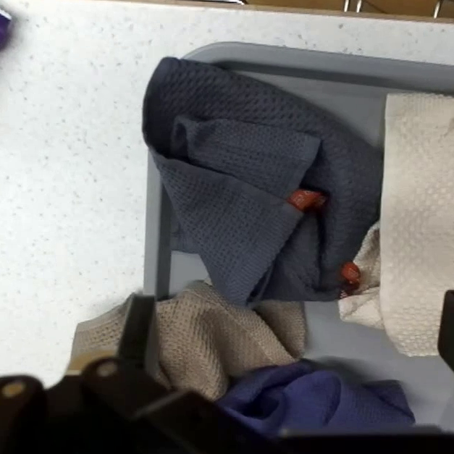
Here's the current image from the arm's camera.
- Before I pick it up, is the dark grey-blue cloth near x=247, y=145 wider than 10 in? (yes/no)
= No
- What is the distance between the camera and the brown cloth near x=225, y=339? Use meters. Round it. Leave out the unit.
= 0.45
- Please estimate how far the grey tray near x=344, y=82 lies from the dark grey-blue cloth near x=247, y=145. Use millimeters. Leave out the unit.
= 78
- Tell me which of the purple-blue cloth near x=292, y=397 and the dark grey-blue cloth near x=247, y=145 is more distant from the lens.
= purple-blue cloth
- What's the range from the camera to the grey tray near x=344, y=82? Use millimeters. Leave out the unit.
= 355
